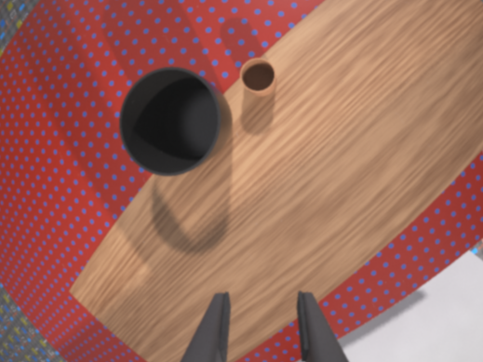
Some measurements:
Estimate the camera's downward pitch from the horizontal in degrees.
77°
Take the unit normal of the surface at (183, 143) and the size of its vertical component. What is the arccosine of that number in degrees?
0°
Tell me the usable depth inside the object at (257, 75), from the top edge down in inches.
1.3 inches
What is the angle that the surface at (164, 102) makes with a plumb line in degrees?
8°
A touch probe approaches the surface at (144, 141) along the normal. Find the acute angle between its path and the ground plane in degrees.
2°
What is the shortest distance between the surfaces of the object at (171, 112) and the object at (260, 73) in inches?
0.8 inches
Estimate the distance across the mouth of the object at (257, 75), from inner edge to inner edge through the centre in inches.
1.2 inches
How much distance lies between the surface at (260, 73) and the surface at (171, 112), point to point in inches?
3.9 inches
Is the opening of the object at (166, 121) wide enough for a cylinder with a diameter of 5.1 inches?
no
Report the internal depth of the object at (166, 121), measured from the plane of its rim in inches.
3.3 inches
